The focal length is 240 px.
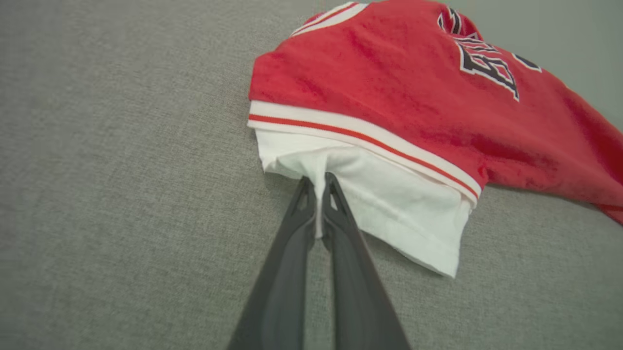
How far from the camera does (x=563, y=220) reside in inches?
7.16

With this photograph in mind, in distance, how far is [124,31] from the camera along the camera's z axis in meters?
0.173

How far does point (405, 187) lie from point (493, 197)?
0.085 metres

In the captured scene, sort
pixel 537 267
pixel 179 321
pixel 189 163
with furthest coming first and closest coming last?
pixel 537 267
pixel 189 163
pixel 179 321

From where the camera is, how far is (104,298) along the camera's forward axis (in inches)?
3.98

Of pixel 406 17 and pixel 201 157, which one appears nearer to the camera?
pixel 201 157

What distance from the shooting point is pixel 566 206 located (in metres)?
0.190

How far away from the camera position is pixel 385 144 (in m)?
0.158

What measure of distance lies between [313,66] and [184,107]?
88mm

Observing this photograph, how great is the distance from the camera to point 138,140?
13.4 centimetres

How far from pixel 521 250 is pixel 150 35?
31.5cm

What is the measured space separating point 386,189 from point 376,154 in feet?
0.079

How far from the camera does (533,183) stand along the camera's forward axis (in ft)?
0.576

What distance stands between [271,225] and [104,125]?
11.4 cm

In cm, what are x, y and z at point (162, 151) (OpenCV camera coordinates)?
(-8.5, -1.0, 13.4)

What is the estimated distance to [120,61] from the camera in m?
0.157

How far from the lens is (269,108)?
0.151 metres

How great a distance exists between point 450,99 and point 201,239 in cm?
18.1

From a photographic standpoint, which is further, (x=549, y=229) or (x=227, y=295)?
(x=549, y=229)

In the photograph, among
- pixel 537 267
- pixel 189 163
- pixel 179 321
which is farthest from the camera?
pixel 537 267

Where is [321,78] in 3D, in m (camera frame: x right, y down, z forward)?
(0.007, -0.059, 0.155)

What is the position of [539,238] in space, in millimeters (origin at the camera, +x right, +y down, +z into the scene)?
(169, 52, 168)

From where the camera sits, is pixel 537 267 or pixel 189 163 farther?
pixel 537 267
